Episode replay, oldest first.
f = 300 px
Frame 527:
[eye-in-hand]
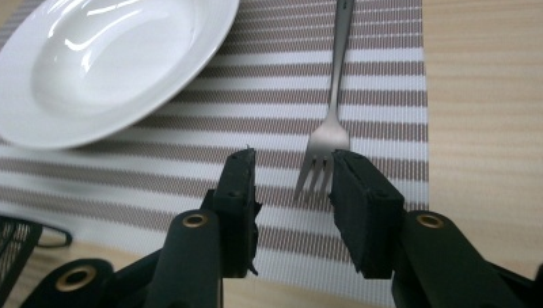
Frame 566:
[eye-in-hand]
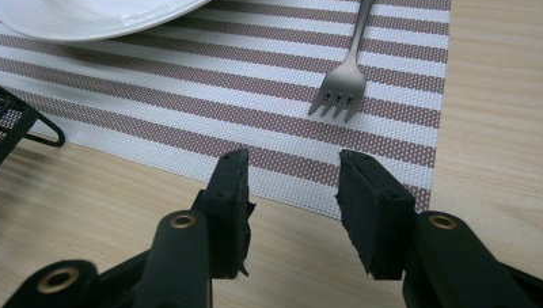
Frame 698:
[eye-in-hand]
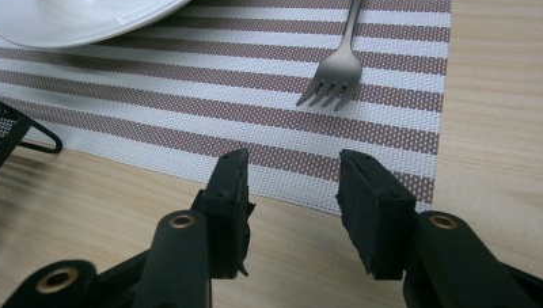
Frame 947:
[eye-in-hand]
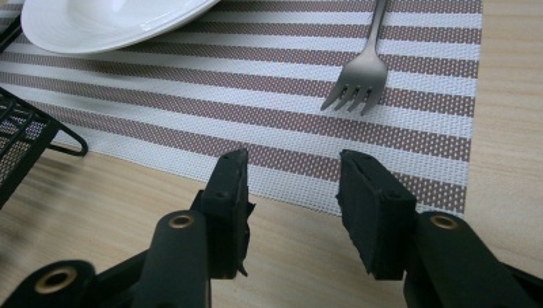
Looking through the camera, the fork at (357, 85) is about 5.9 in away.
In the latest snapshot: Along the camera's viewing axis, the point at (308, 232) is 4.9 in out.
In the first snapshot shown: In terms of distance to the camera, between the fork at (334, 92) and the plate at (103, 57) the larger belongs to the plate.
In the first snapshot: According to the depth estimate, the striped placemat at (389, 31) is 7.8 in from the camera.
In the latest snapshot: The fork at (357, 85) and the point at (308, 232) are 3.0 in apart.
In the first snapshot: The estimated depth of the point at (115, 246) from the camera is 6.8 in.
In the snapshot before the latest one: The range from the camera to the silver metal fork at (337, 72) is 6.1 in.
